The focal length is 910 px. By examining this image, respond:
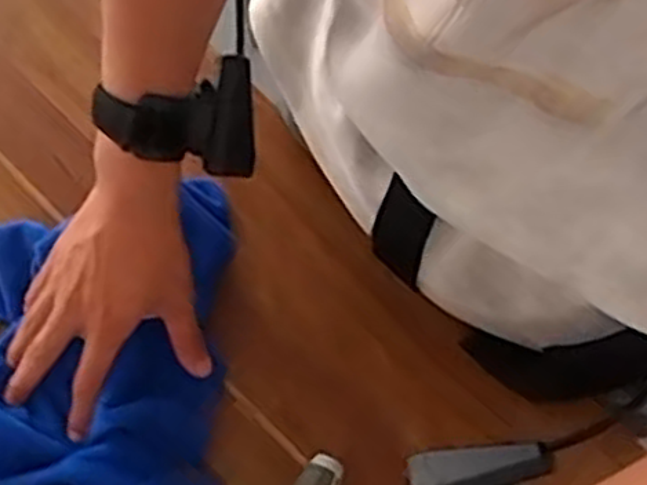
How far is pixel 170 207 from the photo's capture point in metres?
0.53

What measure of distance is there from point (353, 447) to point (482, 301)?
0.493ft

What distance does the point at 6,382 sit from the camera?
586 millimetres

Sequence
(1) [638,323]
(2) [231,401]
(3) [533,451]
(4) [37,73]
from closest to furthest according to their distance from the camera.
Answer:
(1) [638,323] → (3) [533,451] → (2) [231,401] → (4) [37,73]

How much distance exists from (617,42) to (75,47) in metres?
0.51

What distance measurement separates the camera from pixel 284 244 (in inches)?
26.44

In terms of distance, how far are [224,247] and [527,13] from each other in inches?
14.85

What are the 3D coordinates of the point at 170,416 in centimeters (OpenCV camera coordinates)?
(-9.8, 11.2, 57.2)

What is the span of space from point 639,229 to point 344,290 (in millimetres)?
313

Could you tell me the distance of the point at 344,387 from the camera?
2.112 ft

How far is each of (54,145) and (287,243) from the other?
0.679 ft

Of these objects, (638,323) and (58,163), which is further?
(58,163)

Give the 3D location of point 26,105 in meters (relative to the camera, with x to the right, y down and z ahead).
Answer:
(-0.233, -0.108, 0.702)

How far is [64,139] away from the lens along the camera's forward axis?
0.72 metres

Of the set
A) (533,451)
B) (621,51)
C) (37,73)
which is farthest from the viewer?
(37,73)

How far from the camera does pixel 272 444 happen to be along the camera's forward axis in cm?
63.9

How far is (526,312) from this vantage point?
1.751 ft

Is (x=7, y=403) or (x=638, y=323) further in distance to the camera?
(x=7, y=403)

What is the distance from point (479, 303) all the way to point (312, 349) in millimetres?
146

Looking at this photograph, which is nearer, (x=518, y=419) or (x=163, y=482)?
(x=163, y=482)

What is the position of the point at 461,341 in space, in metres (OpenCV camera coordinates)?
(0.096, 0.071, 0.661)

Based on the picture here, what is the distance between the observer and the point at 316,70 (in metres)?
0.60

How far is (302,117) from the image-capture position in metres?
0.63
